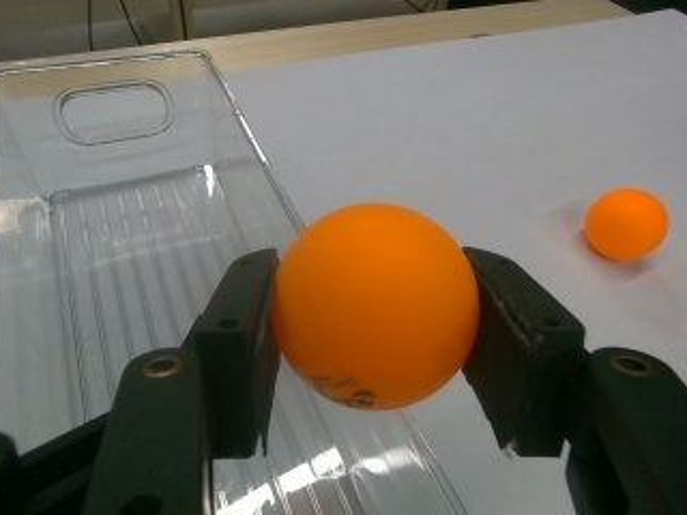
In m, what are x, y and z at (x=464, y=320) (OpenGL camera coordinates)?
(0.019, -0.010, -0.075)

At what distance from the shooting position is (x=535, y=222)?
28.8 centimetres

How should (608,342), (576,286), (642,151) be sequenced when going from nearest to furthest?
(608,342), (576,286), (642,151)

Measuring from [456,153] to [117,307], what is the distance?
0.770 feet

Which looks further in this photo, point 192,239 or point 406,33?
point 406,33

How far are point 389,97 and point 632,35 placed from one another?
315 mm

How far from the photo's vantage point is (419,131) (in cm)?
33.7

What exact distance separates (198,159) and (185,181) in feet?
0.053

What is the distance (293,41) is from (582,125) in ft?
0.876

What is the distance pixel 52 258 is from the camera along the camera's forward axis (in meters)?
0.227

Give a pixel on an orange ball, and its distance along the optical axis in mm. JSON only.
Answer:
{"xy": [376, 307], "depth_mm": 70}

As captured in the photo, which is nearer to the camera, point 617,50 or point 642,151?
point 642,151

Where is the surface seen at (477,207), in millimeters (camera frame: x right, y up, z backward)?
(83, 31, -292)

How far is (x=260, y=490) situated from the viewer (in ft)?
0.568

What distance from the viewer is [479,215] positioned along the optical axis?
0.939 feet

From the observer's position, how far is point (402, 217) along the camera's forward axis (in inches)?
3.11

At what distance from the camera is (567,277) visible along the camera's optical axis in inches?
10.29

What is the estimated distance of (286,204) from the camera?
0.169 meters
